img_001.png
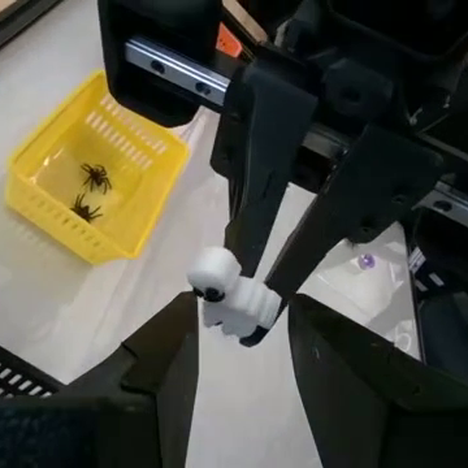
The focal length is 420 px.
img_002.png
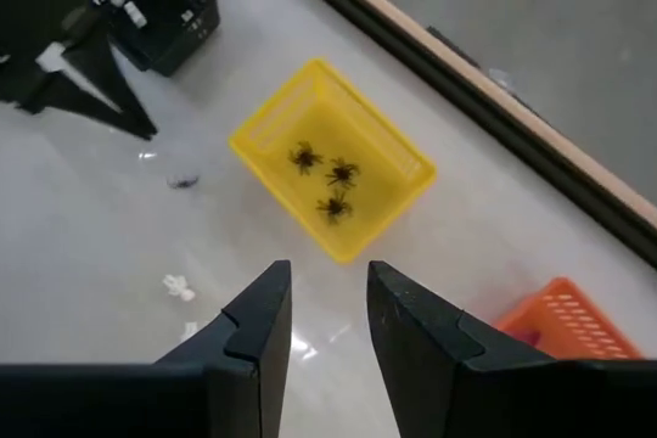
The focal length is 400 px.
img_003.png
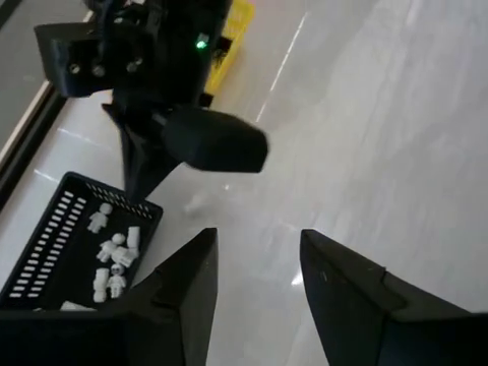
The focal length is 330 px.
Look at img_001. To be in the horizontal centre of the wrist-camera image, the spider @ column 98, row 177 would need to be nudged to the right.
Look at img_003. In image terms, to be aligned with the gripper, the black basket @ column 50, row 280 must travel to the right.
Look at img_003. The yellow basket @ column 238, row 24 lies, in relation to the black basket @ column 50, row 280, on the right side of it in the image.
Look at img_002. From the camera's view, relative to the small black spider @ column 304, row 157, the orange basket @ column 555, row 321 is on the right.
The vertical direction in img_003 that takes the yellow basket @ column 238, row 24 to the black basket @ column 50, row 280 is down.
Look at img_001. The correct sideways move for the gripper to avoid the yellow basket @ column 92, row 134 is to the right.
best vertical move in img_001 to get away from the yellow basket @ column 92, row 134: down
